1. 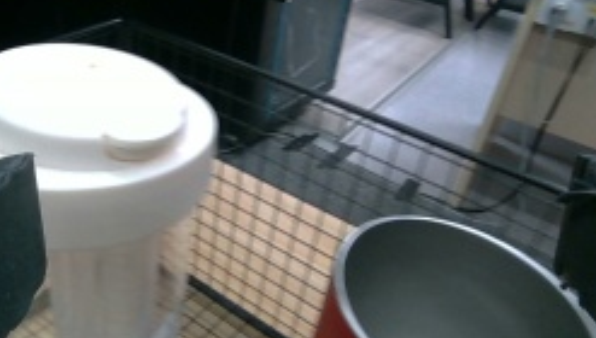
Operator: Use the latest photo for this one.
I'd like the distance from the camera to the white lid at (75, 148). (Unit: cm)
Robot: around 13 cm
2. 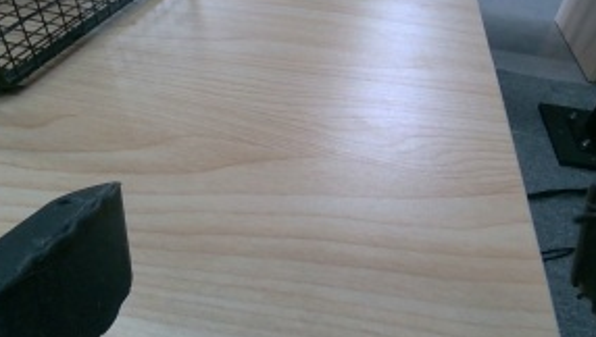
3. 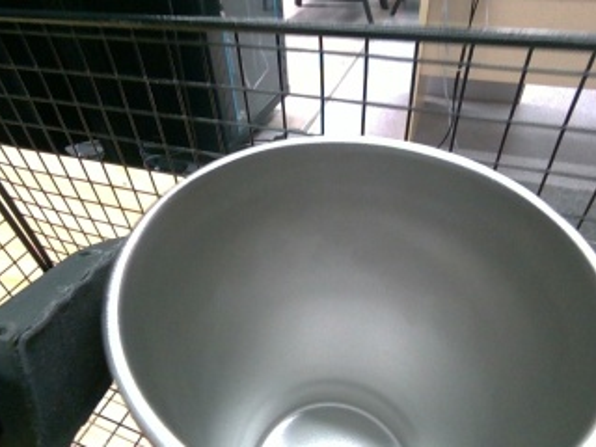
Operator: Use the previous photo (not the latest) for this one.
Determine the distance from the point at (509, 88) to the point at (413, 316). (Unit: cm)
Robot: around 161 cm
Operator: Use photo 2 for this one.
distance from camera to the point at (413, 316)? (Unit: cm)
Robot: around 14 cm
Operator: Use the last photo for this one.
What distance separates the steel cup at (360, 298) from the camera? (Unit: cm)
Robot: around 12 cm
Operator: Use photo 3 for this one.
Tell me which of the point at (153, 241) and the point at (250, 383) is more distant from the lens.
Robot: the point at (250, 383)
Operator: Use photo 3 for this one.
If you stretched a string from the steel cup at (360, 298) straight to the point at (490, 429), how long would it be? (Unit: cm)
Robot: around 5 cm
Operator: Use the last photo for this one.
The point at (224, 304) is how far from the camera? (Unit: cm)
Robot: around 10 cm
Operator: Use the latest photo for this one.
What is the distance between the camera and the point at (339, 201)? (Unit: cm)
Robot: around 10 cm
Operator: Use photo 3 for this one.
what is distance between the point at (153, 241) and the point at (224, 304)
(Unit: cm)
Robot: around 3 cm
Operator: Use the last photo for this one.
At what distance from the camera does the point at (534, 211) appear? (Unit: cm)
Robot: around 8 cm
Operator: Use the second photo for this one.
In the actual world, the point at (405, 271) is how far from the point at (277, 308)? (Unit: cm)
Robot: around 4 cm
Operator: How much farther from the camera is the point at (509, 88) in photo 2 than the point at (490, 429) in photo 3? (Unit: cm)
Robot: 146 cm
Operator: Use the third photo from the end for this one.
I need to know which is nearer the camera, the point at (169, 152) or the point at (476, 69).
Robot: the point at (169, 152)
